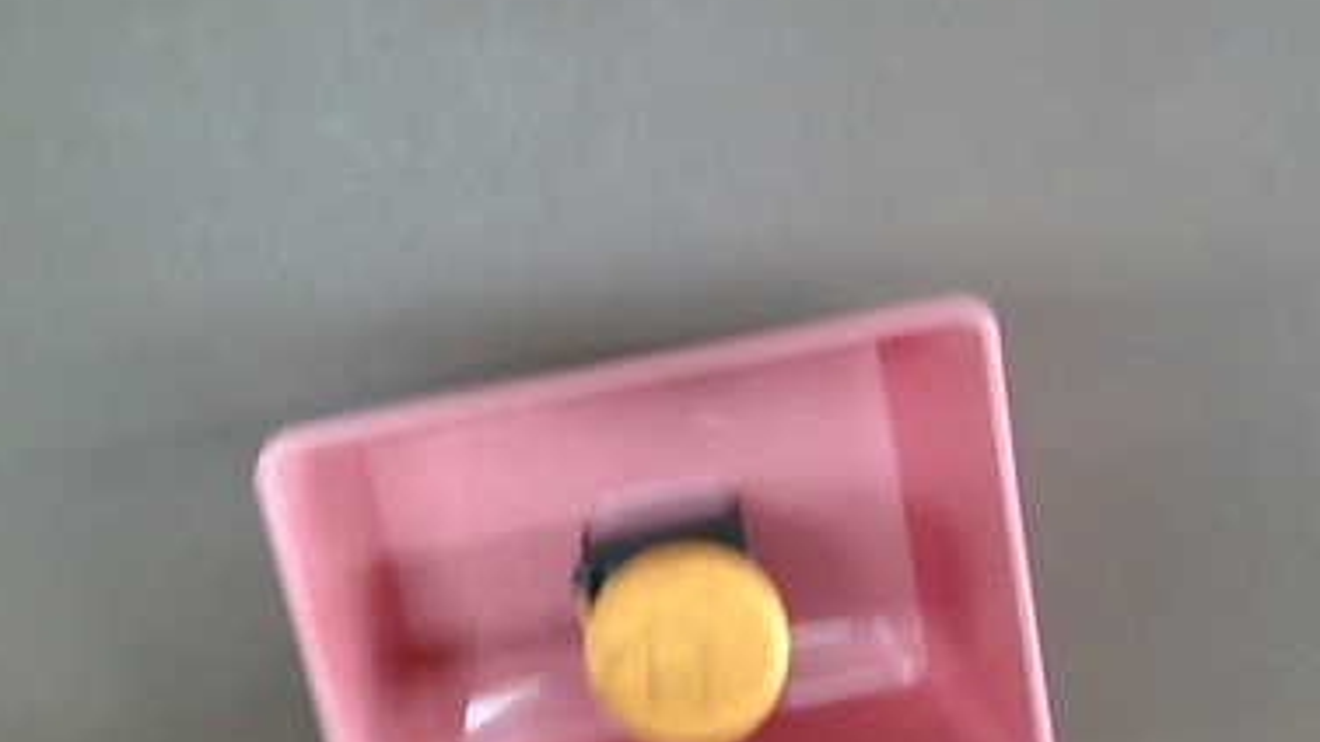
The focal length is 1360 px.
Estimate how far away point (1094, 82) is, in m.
0.319
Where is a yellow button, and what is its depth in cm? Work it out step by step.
Position in the image: (684, 642)
Opposite edges: (586, 647), (789, 647)
Size in pixels = 789 - 586 = 203 px
Actual size ~ 3.9 cm
Distance from the camera = focal length * actual size / size in pixels = 1360 * 3.9 / 203 = 26.1 cm
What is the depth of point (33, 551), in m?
0.332
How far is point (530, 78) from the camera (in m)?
0.315
